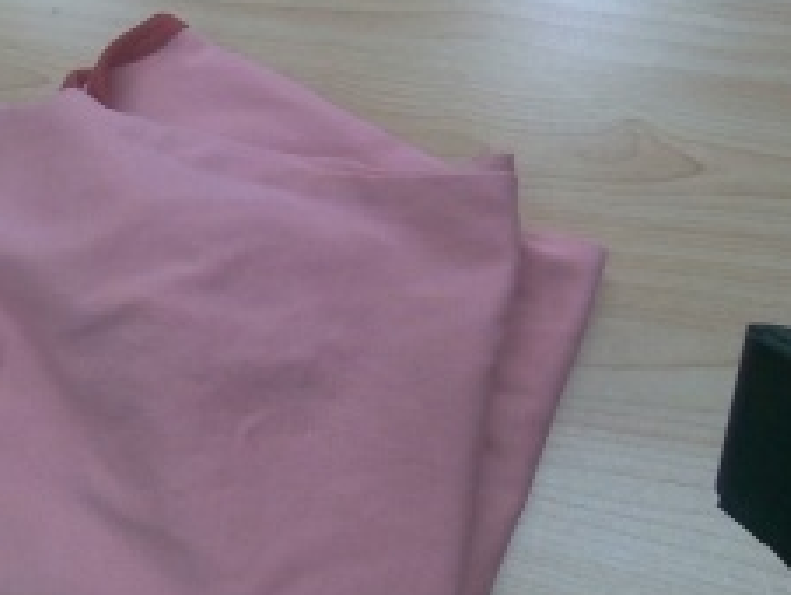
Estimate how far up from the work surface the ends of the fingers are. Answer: The drop is 10.4 centimetres.
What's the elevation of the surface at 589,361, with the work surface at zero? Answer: It's 0.0 centimetres up.
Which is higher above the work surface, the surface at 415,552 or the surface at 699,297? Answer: The surface at 415,552 is higher.
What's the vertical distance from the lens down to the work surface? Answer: The camera is at 20.7 centimetres.
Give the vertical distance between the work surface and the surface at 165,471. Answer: It's 2.6 centimetres up.
